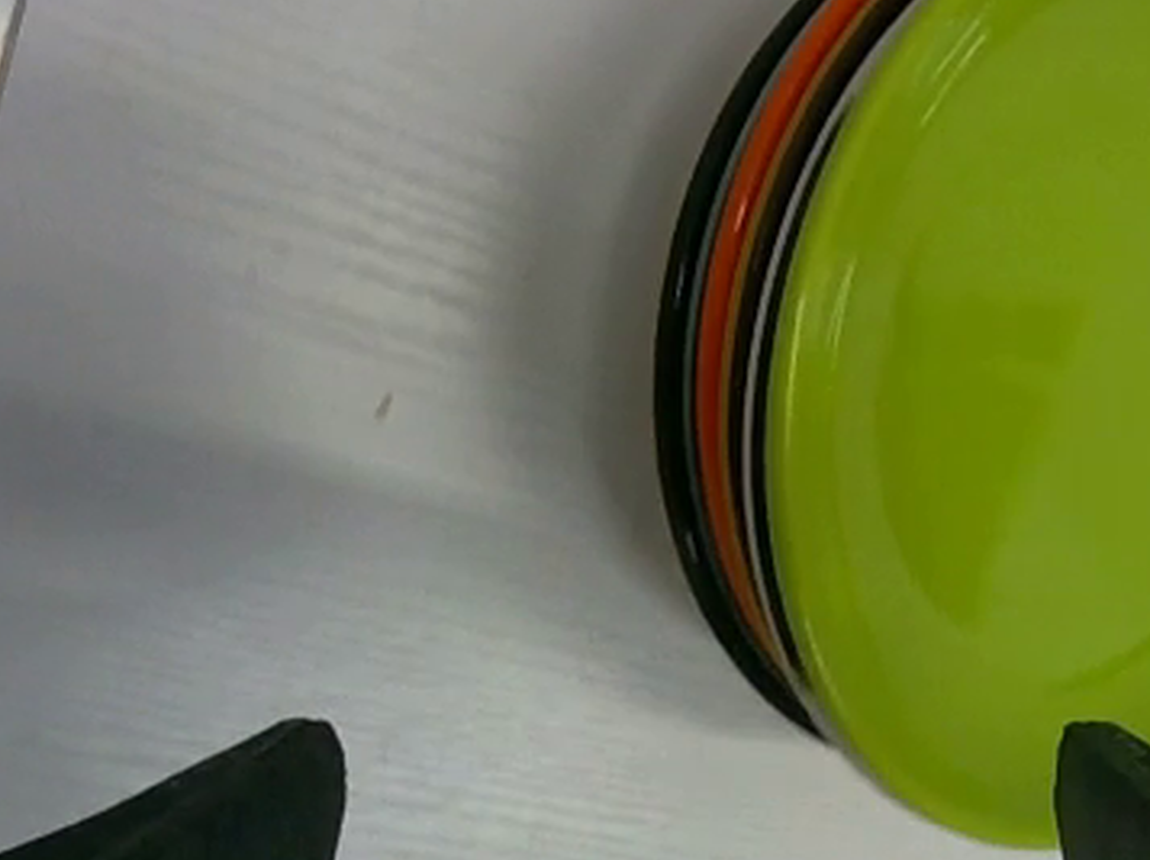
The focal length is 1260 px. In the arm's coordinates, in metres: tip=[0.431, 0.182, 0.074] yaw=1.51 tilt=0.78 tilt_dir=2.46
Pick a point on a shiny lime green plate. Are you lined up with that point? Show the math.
Shiny lime green plate: at (1122, 336)
Spot straight below the gripper: (500, 613)
Error right in the image ≈ 0.108 m
Error up in the image ≈ 0.043 m
Image right, in the arm's axes = (cos(yaw), sin(yaw)) = (cos(1.51), sin(1.51)) = (0.061, 0.998)
Image up, in the arm's axes = (-sin(yaw), cos(yaw)) = (-0.998, 0.061)
Move = error right * image right + error up * image up = 0.108 * (0.061, 0.998) + 0.043 * (-0.998, 0.061) = (-0.036, 0.110) m
New position = tip + move = (0.431, 0.182) + (-0.036, 0.110) = (0.395, 0.292) m
Length of the move = sqrt((-0.036)^2 + 0.110^2) = 0.116 m
Lined up (within 0.02 m)? 0.116 >= 0.02, so no
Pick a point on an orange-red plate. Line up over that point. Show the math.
Orange-red plate: at (719, 384)
Spot straight below the gripper: (500, 613)
Error right in the image ≈ 0.019 m
Error up in the image ≈ 0.039 m
Image right, in the arm's axes = (cos(yaw), sin(yaw)) = (cos(1.51), sin(1.51)) = (0.061, 0.998)
Image up, in the arm's axes = (-sin(yaw), cos(yaw)) = (-0.998, 0.061)
Move = error right * image right + error up * image up = 0.019 * (0.061, 0.998) + 0.039 * (-0.998, 0.061) = (-0.038, 0.021) m
New position = tip + move = (0.431, 0.182) + (-0.038, 0.021) = (0.393, 0.203) m
Length of the move = sqrt((-0.038)^2 + 0.021^2) = 0.043 m
Already lined up (within 0.02 m)? 0.043 >= 0.02, so no
